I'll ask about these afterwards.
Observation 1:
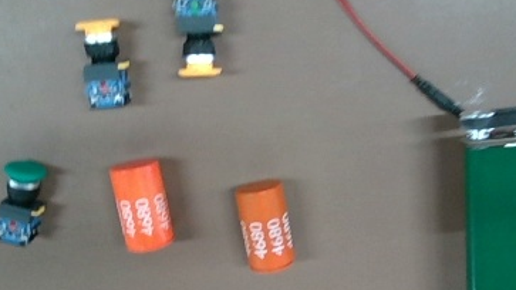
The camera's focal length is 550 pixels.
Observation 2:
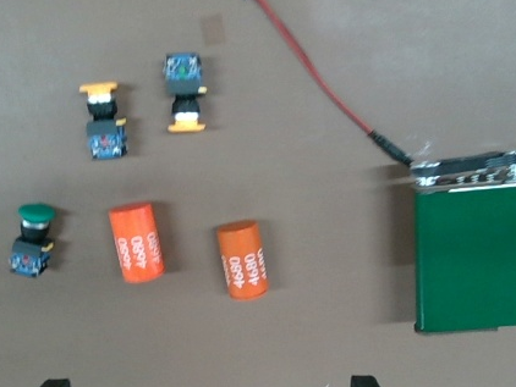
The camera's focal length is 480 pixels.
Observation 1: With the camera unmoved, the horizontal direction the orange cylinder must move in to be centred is right.
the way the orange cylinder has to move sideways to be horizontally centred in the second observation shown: right.
